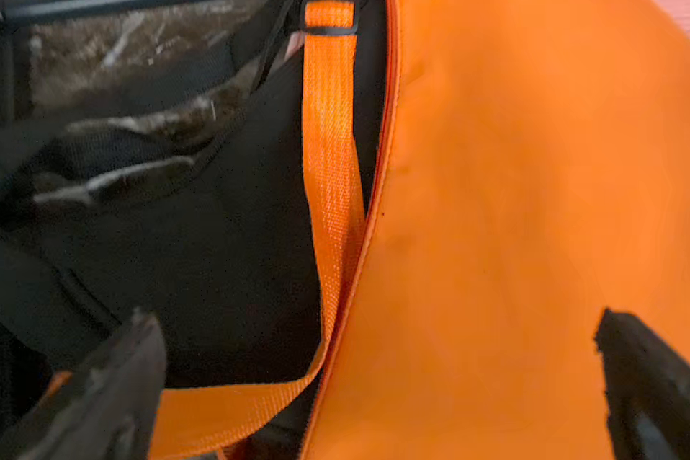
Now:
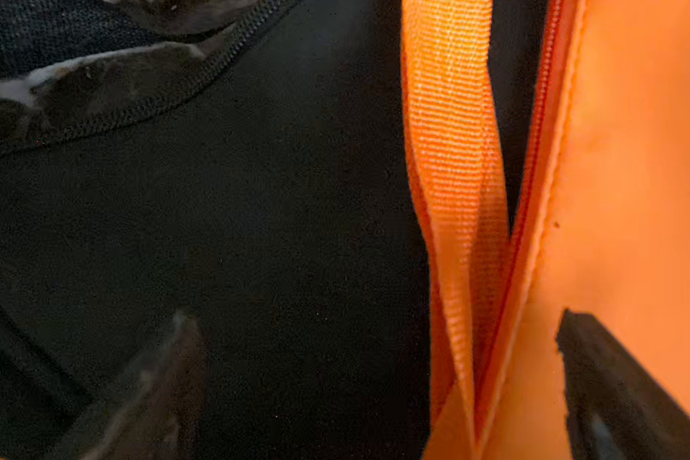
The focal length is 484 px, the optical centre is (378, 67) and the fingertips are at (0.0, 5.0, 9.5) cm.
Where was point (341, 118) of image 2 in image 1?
[273, 178]
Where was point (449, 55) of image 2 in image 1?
[329, 134]
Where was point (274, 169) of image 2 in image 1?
[238, 210]
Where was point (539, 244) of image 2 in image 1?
[373, 224]
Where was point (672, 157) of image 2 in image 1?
[437, 171]
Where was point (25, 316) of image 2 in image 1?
[97, 289]
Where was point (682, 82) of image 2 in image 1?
[441, 134]
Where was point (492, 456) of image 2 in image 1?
[343, 338]
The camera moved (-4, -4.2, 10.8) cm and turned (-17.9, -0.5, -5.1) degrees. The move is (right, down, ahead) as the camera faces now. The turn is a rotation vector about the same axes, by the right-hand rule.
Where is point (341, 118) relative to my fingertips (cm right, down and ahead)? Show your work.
In image 1: (273, 178)
Lens distortion: small, but non-square pixels can throw off triangulation
Depth by eye ≈ 13.2 cm
Right of the camera = (x - centre x) · depth / focal length = (341 - 378) · 13.2 / 484 = -1.0 cm
Down from the camera = (y - centre y) · depth / focal length = (118 - 67) · 13.2 / 484 = 1.4 cm
Offset = (right, down, depth) - fingertips = (-1.0, 1.4, 13.2) - (0.0, 5.0, 9.5) = (-1.0, -3.6, 3.7) cm
Is that point where the fingertips would close? no
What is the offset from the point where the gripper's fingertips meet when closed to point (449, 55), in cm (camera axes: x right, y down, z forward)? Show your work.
In image 1: (329, 134)
Lens distortion: small
With the camera's turn undone = (329, 134) rotated by (17.9, 0.5, 5.1) degrees = (334, -23)
Shift in x = 334 - 449 = -115 px
Pixels from centre = 334 - 378 = -44 px
Depth = (focal length · move right - pixels from centre · move ahead) / shift = (484 · (-4) - (-44) · 10.8) / (-115) = (-1936 - (-475.2)) / (-115) = -1460.8 / (-115) = 12.7 cm
Right of the camera = (x - centre x) · depth / focal length = (449 - 378) · 12.7 / 484 = 1.9 cm
Down from the camera = (y - centre y) · depth / focal length = (55 - 67) · 12.7 / 484 = -0.3 cm
Offset = (right, down, depth) - fingertips = (1.9, -0.3, 12.7) - (0.0, 5.0, 9.5) = (1.9, -5.3, 3.2) cm
Is that point where the fingertips would close? no
